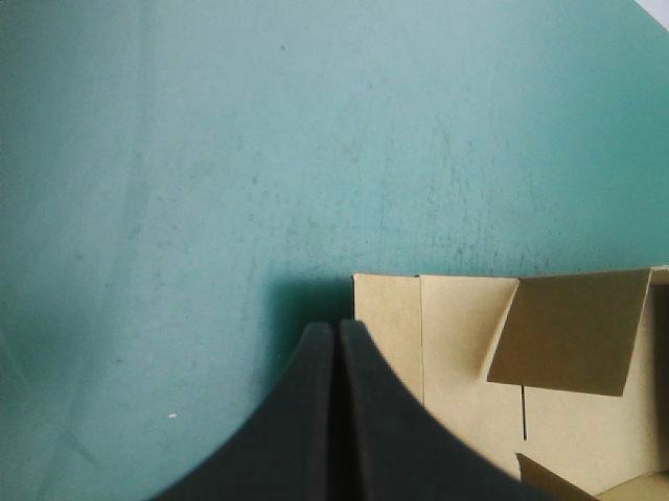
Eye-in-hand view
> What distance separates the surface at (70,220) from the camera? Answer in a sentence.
I'd say 236 mm.
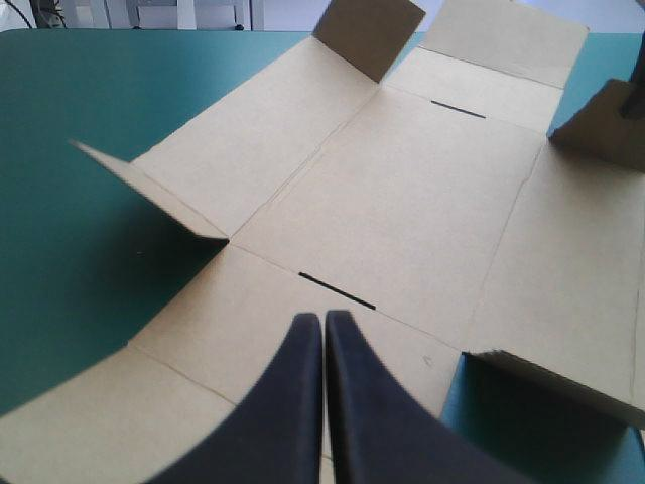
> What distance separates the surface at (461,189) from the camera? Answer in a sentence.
I'd say 428 mm.
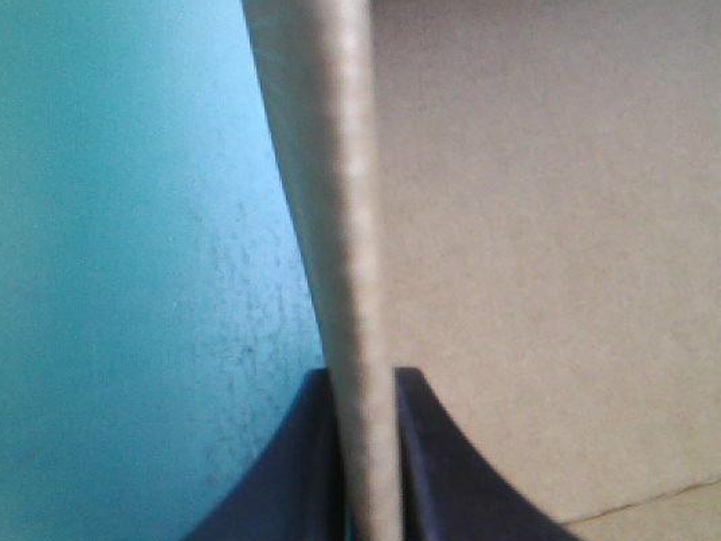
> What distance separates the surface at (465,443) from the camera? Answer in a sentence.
I'd say 90 mm.
